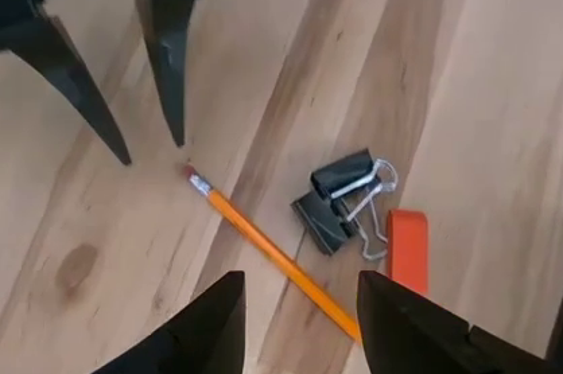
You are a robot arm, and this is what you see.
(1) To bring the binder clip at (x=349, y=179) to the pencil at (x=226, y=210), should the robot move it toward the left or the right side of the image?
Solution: Left.
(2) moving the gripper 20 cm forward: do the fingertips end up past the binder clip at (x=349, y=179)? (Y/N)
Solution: Y.
